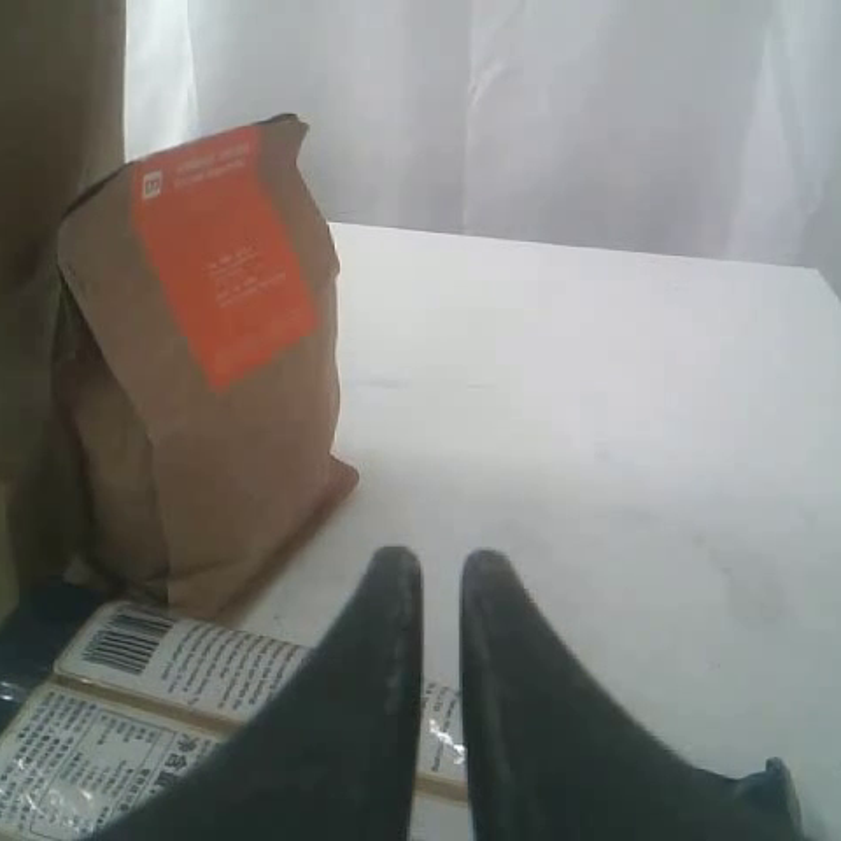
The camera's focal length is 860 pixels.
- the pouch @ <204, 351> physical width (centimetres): 12
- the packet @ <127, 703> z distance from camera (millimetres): 292
